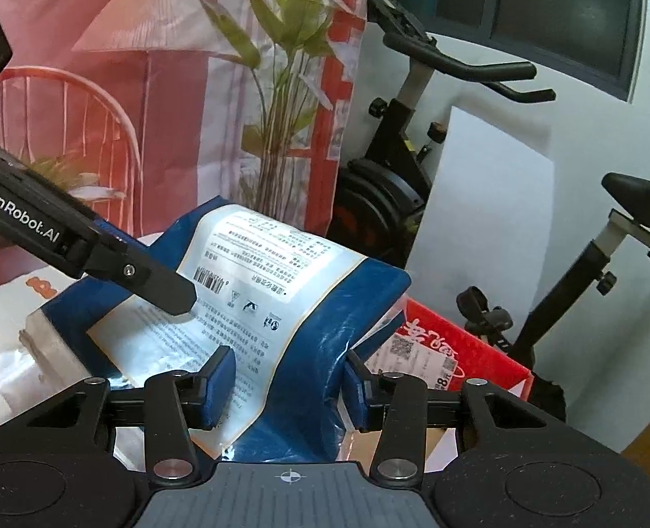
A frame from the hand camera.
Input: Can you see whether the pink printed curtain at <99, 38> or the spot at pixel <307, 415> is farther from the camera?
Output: The pink printed curtain at <99, 38>.
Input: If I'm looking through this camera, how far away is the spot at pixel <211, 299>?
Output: 16.3 cm.
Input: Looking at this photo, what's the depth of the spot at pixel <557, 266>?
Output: 96.1 cm.
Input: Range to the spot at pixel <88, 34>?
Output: 36.4 cm.
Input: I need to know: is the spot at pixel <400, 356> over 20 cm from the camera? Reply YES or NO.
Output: YES.
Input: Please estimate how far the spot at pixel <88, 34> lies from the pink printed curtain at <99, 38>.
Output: 1.8 cm.
